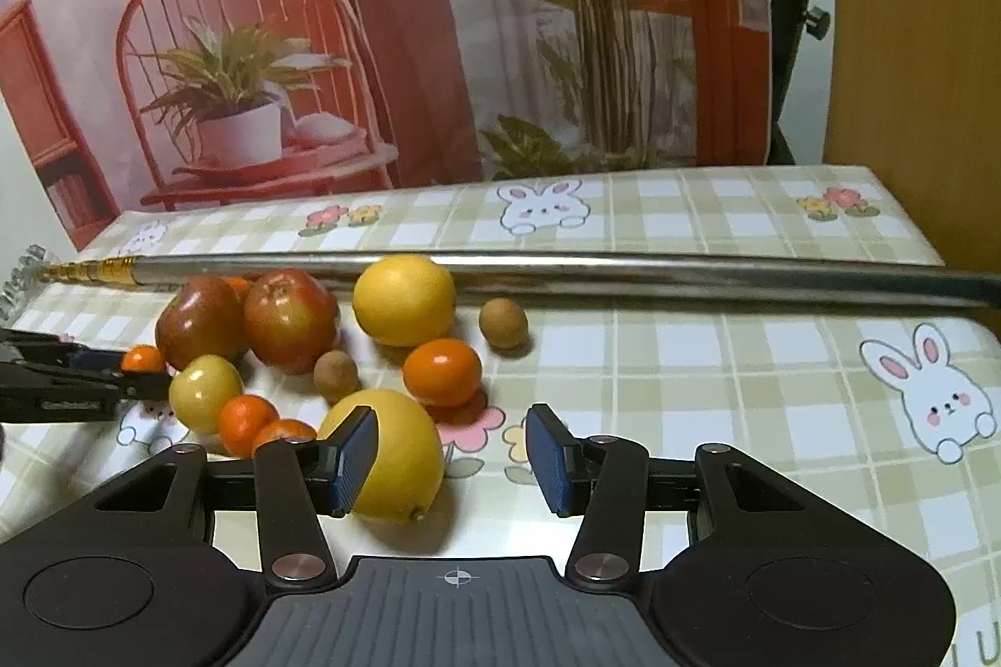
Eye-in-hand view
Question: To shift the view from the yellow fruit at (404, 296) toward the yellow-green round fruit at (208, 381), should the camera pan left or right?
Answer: left

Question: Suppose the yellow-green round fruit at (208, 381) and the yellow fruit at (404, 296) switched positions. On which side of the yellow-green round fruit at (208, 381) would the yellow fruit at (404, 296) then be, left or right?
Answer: left

